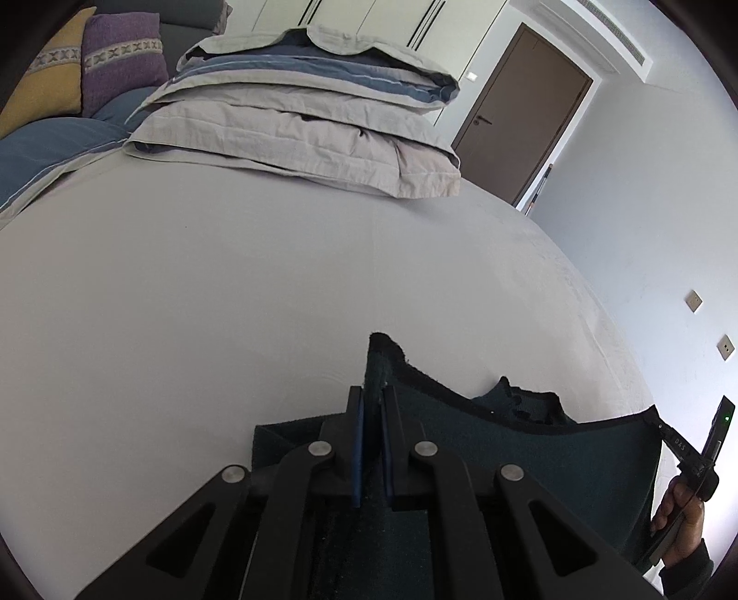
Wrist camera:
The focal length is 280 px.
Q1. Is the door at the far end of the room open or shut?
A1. The door is shut.

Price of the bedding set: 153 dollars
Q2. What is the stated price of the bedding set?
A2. The stated price of the bedding set is 153 dollars.

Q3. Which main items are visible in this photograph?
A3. Bed, stacked bedding, cushions, dark cloth, door, cupboards, grippers, hand

Q4. What is the direct line distance between the grey bed sheet seen at <208, 286> and the folded duvet seen at <314, 116>?
A4. 0.410 meters.

Q5. Give me the range from the camera to the grey bed sheet seen at <208, 286>.
A5. 0.228 meters.

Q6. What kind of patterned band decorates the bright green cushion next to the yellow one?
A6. The cushion next to the yellow one is purple rather than bright green, and it has a pale geometric band.

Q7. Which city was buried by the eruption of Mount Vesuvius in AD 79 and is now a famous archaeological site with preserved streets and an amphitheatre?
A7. The city was Pompeii.

Q8. I'm trying to figure out if the folded duvet seen at <314, 116> or the dark green garment seen at <554, 462> is closer to the camera. Which?
A8. The dark green garment.

